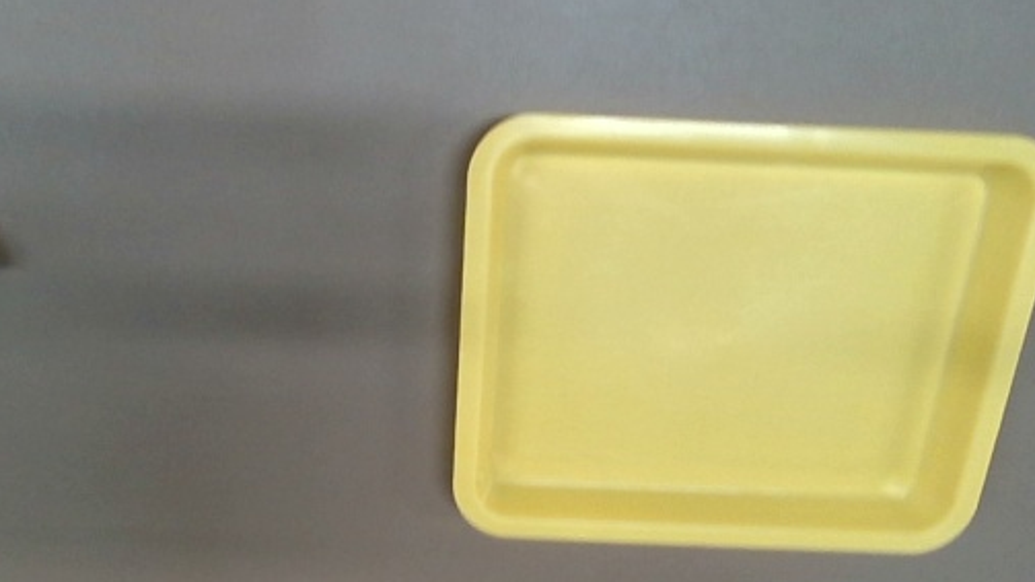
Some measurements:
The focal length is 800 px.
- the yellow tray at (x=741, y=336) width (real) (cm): 33.0
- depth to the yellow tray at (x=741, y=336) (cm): 49.7
